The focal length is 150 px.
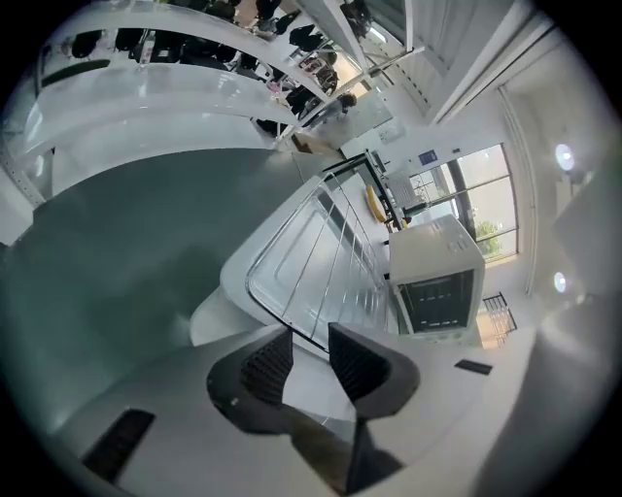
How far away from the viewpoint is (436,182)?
3.027 metres

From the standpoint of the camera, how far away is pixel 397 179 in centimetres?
139.2

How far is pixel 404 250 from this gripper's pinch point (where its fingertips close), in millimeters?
430

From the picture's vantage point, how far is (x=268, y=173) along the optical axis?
1252mm

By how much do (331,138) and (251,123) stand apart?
9.035 ft

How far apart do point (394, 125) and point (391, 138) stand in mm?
342

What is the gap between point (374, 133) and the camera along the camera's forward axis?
2975 mm

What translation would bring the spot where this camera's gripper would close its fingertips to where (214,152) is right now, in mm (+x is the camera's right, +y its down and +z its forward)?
(-736, -810, 776)

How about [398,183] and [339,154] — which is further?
[339,154]

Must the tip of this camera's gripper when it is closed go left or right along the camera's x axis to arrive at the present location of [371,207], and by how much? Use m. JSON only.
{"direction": "right", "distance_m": 0.211}

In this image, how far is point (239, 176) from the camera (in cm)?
100.4

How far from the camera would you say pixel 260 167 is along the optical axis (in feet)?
3.944

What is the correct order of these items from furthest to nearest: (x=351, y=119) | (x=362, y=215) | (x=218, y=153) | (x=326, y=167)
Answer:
(x=351, y=119) → (x=326, y=167) → (x=218, y=153) → (x=362, y=215)

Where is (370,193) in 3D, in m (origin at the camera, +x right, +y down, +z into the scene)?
(0.220, -0.208, 0.485)

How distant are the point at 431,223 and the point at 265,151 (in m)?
1.563

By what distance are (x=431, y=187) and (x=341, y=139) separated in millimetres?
2771

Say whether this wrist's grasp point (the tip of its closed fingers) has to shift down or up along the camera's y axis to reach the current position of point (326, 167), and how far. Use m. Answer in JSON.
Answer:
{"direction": "up", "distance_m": 1.497}

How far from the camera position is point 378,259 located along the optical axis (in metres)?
0.412

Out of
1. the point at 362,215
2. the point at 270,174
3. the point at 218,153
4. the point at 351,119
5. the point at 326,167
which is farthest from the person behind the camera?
the point at 351,119

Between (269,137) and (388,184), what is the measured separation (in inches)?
65.17

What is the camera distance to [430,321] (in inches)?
18.35

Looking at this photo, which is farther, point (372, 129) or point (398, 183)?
point (372, 129)

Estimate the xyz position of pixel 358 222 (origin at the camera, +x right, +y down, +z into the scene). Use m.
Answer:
(0.127, -0.075, 0.370)

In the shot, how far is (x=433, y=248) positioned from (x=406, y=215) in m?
4.048

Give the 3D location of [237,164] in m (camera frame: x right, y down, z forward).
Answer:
(-0.580, -0.705, 1.020)

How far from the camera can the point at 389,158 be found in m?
3.250

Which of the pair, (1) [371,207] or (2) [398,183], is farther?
(2) [398,183]
